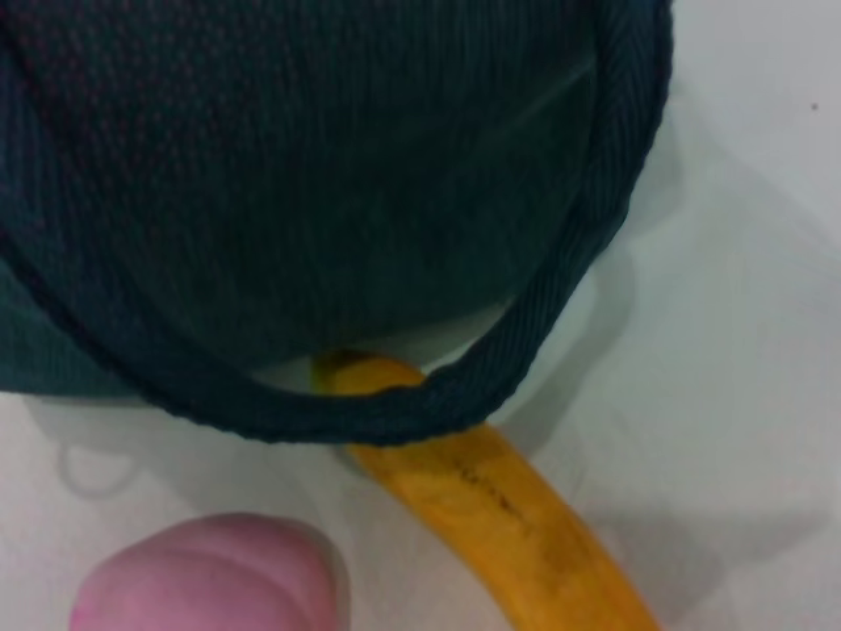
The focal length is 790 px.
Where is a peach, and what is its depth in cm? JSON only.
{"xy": [212, 573], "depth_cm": 20.8}
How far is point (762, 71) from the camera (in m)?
0.34
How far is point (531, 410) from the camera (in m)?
0.26
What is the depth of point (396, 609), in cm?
24.5
